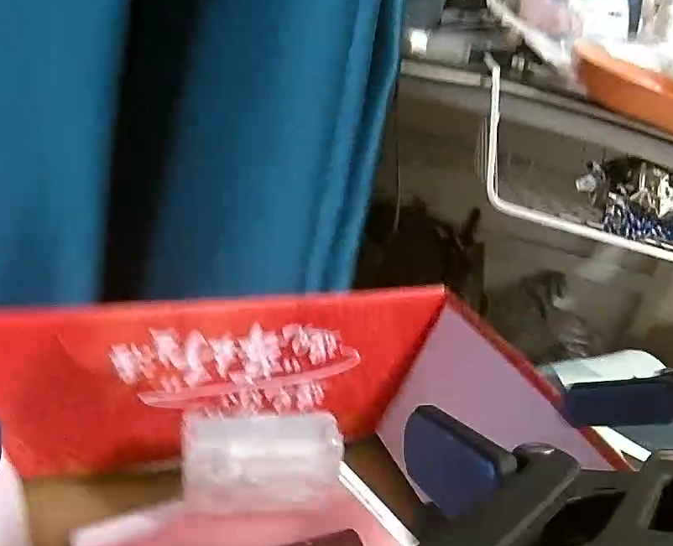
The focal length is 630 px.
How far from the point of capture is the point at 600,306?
118.0cm

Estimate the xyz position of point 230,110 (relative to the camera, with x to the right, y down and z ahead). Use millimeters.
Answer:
(-61, -97, 360)

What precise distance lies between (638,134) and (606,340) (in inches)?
30.31

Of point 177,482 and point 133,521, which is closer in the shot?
point 133,521

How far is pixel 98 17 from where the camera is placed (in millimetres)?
278

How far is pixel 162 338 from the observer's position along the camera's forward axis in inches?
12.65

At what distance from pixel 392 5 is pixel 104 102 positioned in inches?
9.37

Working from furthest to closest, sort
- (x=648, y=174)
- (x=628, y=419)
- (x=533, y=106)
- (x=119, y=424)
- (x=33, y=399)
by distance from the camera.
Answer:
(x=648, y=174) > (x=533, y=106) > (x=119, y=424) > (x=33, y=399) > (x=628, y=419)

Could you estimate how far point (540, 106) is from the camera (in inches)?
20.71

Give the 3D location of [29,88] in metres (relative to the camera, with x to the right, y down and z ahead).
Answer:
(-0.150, -0.094, 0.277)

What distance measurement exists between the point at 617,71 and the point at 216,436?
1.348 feet

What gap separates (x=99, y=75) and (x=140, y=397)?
0.582 ft

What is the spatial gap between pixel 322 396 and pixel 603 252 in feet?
3.00

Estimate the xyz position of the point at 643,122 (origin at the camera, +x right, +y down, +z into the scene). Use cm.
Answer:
(27.9, -12.8, 50.1)

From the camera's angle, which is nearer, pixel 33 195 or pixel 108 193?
pixel 33 195

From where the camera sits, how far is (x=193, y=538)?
29.3 cm

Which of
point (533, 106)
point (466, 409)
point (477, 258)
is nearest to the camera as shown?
point (466, 409)

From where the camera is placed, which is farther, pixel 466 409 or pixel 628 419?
pixel 466 409

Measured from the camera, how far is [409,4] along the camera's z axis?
1.835ft

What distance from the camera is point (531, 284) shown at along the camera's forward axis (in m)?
1.15

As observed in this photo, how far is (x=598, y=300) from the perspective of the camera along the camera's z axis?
1175 millimetres

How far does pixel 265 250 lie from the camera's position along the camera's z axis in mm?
418

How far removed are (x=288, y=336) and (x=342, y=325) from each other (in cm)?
3.5
